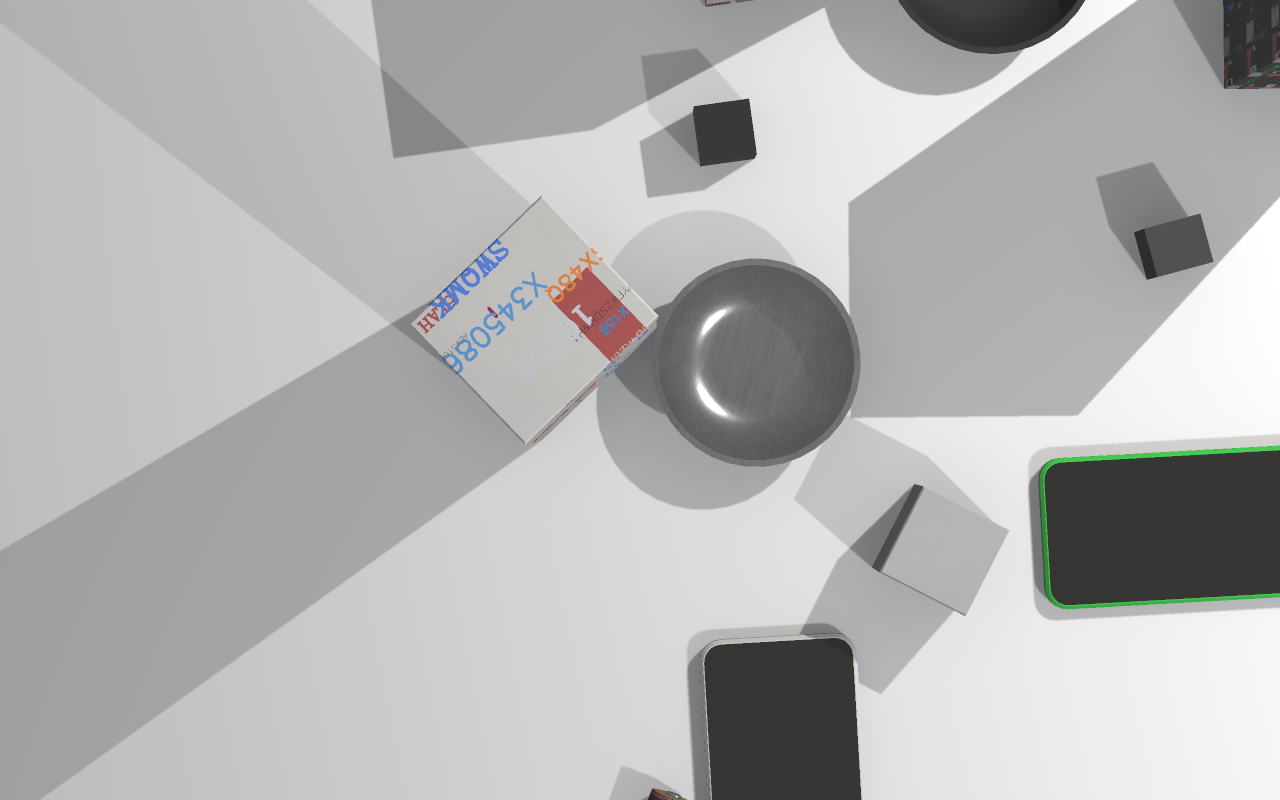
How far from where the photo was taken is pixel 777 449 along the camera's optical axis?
131.5 cm

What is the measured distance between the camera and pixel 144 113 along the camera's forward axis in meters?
1.334

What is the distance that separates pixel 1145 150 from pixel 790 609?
27.1cm

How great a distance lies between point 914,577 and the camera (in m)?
1.289

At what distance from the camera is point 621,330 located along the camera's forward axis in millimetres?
1135

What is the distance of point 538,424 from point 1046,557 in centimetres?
30.4

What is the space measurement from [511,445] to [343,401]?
0.081m

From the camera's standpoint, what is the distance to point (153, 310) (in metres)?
1.334

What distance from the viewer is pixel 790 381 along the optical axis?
1330mm

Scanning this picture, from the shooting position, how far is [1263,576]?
1.325 metres

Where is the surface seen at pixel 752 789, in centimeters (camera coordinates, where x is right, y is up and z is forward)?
(5.2, -18.0, 132.4)

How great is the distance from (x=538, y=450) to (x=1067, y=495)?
24.7cm

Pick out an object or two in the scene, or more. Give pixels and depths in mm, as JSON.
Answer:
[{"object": "bowl", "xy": [756, 362], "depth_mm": 1330}, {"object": "block", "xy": [1173, 246], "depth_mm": 1307}]

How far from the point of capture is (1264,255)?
1334mm

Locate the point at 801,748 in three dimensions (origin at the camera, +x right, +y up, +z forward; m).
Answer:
(0.075, -0.161, 1.325)
